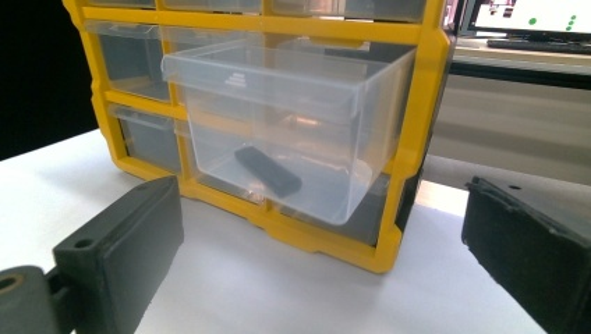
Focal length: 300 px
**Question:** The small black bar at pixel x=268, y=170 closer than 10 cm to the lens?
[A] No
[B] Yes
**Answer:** [A] No

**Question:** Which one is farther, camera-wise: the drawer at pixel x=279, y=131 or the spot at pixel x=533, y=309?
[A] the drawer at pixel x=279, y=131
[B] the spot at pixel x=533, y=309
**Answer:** [A] the drawer at pixel x=279, y=131

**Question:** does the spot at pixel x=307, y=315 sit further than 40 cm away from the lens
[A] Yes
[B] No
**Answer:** [B] No

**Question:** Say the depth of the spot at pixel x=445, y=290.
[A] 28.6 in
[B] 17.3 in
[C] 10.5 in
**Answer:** [C] 10.5 in

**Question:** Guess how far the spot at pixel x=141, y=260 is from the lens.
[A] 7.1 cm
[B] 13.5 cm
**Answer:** [A] 7.1 cm

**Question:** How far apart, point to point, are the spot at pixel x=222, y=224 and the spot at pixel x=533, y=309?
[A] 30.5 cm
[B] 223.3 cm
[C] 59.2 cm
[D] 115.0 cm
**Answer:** [A] 30.5 cm

